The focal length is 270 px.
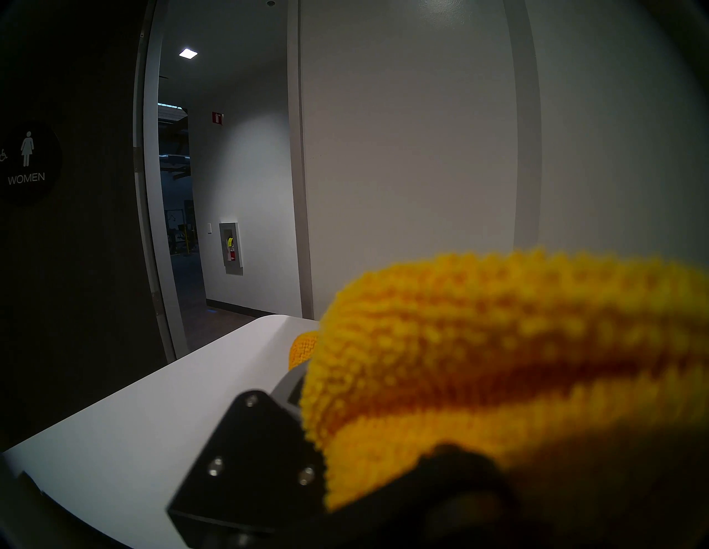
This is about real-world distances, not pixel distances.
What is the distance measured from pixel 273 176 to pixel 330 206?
222.6 centimetres

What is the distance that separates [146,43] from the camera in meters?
0.879

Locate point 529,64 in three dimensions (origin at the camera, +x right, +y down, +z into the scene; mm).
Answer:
(289, -348, 363)

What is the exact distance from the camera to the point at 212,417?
29.6 cm

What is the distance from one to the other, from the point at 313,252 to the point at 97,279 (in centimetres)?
94.1

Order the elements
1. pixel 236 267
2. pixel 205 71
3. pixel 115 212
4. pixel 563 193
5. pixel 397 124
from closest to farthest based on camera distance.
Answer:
1. pixel 563 193
2. pixel 397 124
3. pixel 115 212
4. pixel 205 71
5. pixel 236 267

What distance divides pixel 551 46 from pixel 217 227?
3422mm

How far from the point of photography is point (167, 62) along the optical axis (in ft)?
6.327

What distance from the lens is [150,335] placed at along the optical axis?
3.698 feet

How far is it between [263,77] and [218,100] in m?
0.721

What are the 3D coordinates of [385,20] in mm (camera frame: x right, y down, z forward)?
(62, -498, 446)

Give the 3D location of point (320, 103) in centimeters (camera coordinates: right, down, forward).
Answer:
(-7.1, -37.5, 55.2)

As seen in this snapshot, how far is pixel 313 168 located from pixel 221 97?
118.56 inches

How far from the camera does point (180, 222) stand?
3.819 meters

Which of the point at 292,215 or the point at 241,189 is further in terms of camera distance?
the point at 241,189

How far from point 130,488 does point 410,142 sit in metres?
0.626

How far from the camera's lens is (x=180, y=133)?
124.84 inches

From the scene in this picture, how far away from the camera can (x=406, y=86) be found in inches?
18.34

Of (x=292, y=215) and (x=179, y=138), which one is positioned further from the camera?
(x=179, y=138)

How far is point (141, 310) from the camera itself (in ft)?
3.559

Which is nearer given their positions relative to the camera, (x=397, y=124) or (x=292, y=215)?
(x=397, y=124)

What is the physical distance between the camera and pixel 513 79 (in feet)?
1.255

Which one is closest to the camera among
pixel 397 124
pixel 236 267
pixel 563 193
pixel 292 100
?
pixel 563 193
